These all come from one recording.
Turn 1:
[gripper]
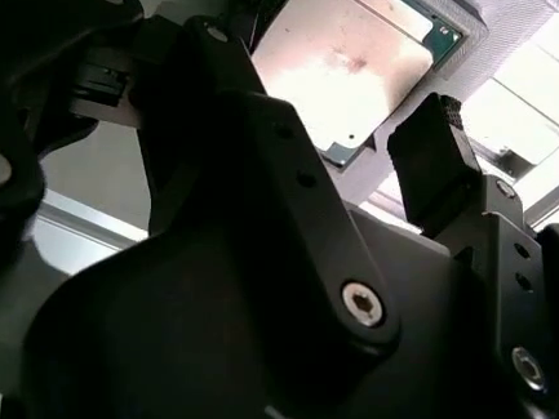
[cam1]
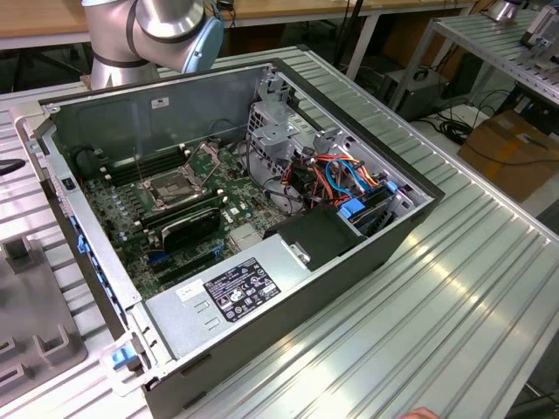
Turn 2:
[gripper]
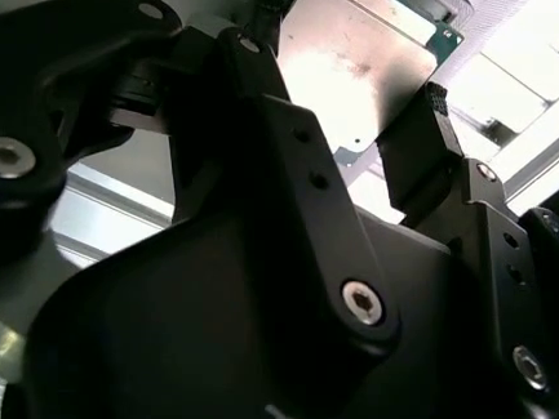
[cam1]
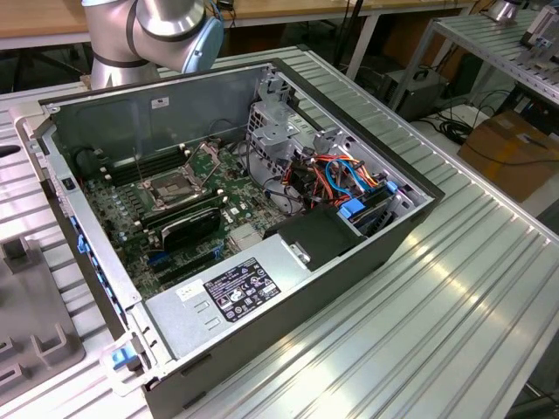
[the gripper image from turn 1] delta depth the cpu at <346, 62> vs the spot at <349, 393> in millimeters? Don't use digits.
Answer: Sixty-seven millimetres.
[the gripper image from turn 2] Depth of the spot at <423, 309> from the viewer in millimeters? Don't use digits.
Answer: Eighty-five millimetres.
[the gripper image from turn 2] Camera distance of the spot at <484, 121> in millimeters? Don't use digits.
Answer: One hundred ninety-four millimetres.
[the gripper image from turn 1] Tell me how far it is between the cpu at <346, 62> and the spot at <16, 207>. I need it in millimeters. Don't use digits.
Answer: Ninety-seven millimetres.
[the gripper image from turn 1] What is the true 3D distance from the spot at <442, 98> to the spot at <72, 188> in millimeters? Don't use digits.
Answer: One hundred thirty-three millimetres.
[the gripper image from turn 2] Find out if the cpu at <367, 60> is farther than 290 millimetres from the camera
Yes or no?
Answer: No.
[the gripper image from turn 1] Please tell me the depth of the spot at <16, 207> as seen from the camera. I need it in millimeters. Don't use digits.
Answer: Sixty-two millimetres.
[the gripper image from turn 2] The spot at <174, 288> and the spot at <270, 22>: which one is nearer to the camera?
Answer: The spot at <174, 288>.
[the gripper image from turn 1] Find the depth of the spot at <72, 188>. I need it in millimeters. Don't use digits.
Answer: One hundred ninety-one millimetres.
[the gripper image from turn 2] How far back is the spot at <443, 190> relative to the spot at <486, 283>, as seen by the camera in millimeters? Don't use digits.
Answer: Forty-one millimetres.
